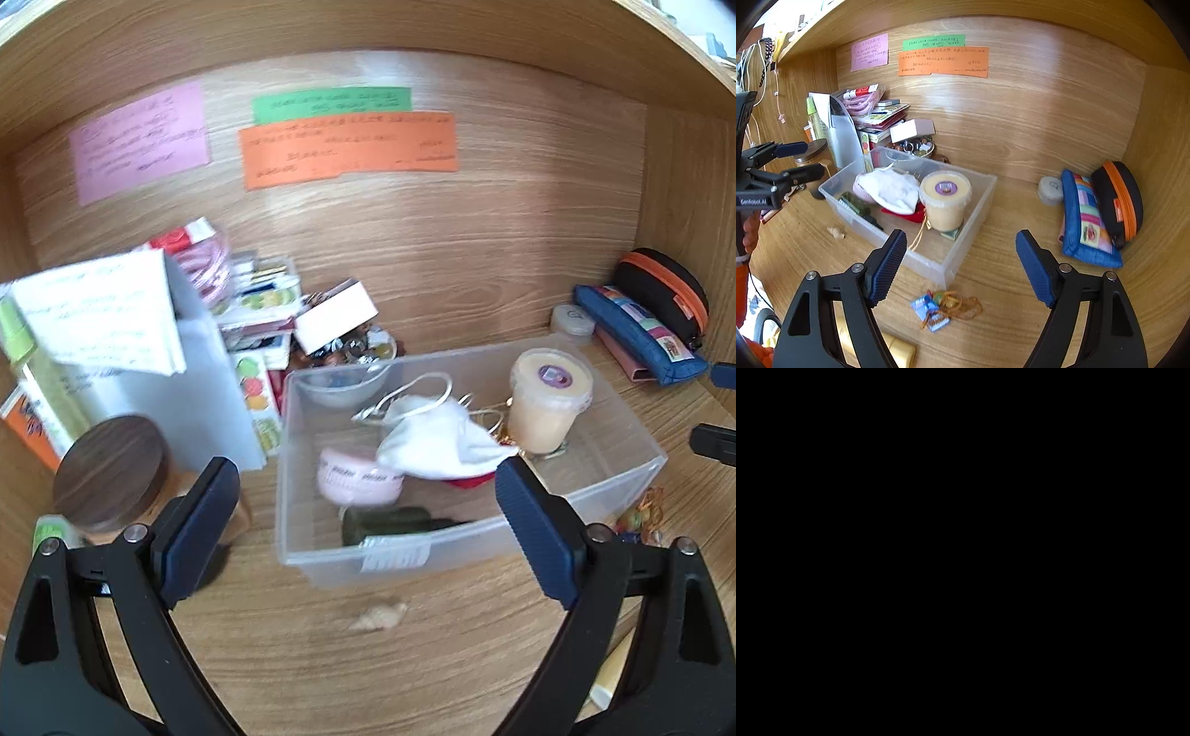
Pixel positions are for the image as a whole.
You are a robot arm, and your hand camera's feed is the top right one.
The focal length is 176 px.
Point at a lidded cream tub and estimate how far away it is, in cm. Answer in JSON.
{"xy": [945, 200], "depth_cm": 20.9}
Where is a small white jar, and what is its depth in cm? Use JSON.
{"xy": [1049, 190], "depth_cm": 31.9}
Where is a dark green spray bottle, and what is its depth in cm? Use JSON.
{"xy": [855, 202], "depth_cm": 25.0}
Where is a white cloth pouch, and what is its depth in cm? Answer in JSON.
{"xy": [895, 190], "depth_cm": 25.7}
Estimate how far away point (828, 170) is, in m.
0.263
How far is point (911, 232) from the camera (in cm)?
26.7
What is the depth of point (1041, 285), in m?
0.067
